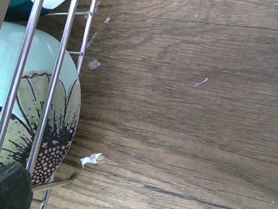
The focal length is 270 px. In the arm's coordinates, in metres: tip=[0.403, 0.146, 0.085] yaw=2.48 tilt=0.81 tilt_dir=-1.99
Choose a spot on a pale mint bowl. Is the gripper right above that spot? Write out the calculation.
Pale mint bowl: pixel (18, 131)
Spot straight below the gripper: (183, 180)
Gap right in the picture ≈ -0.071 m
Gap up in the picture ≈ 0.022 m
Picture right, in the arm's axes = (cos(yaw), sin(yaw)) = (cos(2.48), sin(2.48)) = (-0.789, 0.614)
Picture up, in the arm's axes = (-sin(yaw), cos(yaw)) = (-0.614, -0.789)
Move = gap right · picture right + gap up · picture up = -0.071 · (-0.789, 0.614) + 0.022 · (-0.614, -0.789) = (0.043, -0.061) m
Goal = tip + move = (0.403, 0.146) + (0.043, -0.061) = (0.446, 0.085) m
Distance to move = √(0.043² + (-0.061)²) = 0.075 m
Lined up (within 0.02 m)? 0.075 ≥ 0.02, so no
